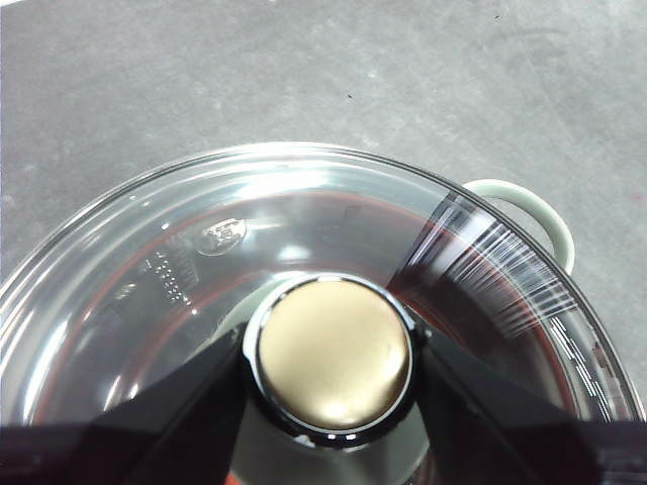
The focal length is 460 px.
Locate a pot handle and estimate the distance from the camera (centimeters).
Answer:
[536, 207], 24.5 centimeters

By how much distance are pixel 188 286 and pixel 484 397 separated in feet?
0.484

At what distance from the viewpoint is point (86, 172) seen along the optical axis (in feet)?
1.219

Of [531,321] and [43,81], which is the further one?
[43,81]

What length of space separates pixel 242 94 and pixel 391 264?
0.944 feet

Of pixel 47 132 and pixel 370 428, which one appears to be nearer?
pixel 370 428

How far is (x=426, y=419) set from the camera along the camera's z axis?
122 mm

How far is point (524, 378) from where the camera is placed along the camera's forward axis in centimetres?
18.8

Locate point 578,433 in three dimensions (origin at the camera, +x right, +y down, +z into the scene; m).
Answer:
(0.033, 0.025, 0.061)

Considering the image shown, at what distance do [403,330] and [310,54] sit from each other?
411mm

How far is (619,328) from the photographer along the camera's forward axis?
13.59 inches

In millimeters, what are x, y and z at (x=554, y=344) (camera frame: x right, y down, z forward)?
(90, 41, 186)

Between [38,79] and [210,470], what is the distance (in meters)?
0.444

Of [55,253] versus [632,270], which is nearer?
[55,253]

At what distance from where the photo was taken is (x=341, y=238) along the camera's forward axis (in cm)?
21.0

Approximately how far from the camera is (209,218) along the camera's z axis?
0.658 feet

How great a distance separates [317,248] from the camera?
0.694ft

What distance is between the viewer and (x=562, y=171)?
417 mm
